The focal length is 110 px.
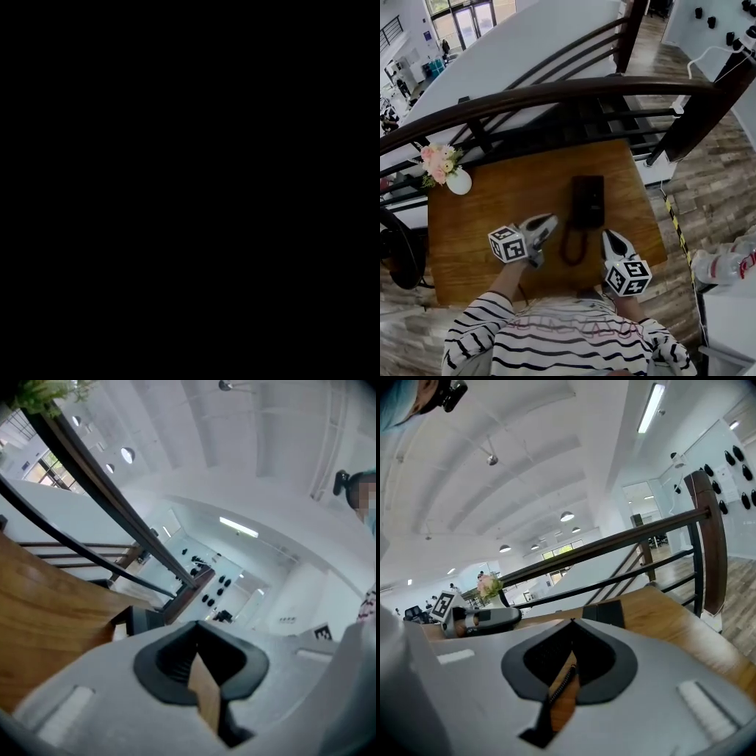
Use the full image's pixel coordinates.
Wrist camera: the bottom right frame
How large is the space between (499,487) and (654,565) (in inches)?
176.88

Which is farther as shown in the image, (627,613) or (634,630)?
(627,613)

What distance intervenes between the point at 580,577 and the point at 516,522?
4.79 metres

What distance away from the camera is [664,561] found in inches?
21.26

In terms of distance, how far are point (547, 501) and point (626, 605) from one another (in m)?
5.20

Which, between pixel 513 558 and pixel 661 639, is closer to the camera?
pixel 661 639

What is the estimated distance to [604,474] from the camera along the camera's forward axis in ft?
6.34

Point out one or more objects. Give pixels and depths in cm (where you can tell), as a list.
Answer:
- cord (559, 691)
- telephone (602, 613): 29.8 cm

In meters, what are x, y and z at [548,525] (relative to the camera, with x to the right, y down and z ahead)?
(-1.174, -2.557, 6.332)

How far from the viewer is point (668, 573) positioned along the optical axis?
6.650ft

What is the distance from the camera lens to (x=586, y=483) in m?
3.92

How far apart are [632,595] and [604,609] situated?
283 millimetres

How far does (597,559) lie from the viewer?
2166 mm

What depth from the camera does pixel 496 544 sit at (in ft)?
18.95

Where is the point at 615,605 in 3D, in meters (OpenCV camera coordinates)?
(0.143, 0.114, 0.311)

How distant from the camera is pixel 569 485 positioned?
3.84 meters

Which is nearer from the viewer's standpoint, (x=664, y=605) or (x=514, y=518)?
(x=664, y=605)

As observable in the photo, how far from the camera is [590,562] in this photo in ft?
7.28
